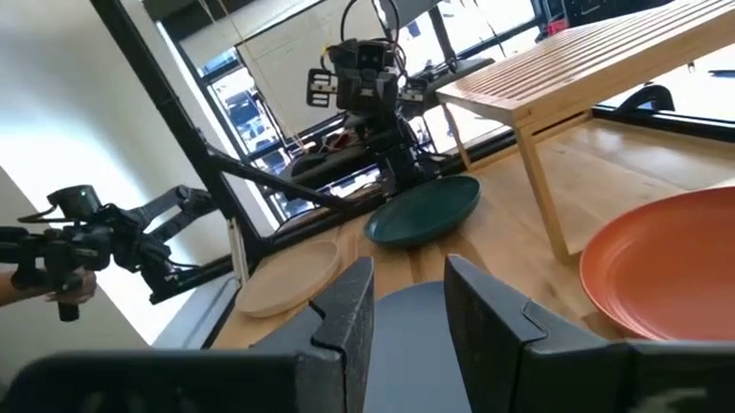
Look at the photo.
Depth reading at pixel 213,22? Use a full sentence.
Answer: In camera coordinates, pixel 213,22 has a depth of 3.22 metres.
How far is pixel 128,113 from me, looking through this camera? Use a full sentence.
Answer: The camera sees pixel 128,113 at a depth of 2.74 metres.
Pixel 487,173 is less than 0.4 metres from camera, true? Answer yes or no.
Answer: No.
Estimate depth: pixel 693,28. Use a full sentence.
Answer: The camera is separated from pixel 693,28 by 0.30 metres.
Work out how far pixel 187,62 is from the camera's viewpoint. Use a full sentence.
Answer: Pixel 187,62 appears at a camera distance of 3.35 metres.
Next, the distance between pixel 187,62 and pixel 128,113. Use a full sentence.
Answer: Taking depth into account, pixel 187,62 and pixel 128,113 are 0.87 metres apart.
Tell which is farther away: pixel 535,87 or pixel 94,44. Use a full sentence.
Answer: Between pixel 535,87 and pixel 94,44, the greater distance from the camera belongs to pixel 94,44.
How far does pixel 94,44 sit from pixel 487,173? Use a full sentence.
Answer: The actual distance between pixel 487,173 and pixel 94,44 is close to 3.17 metres.
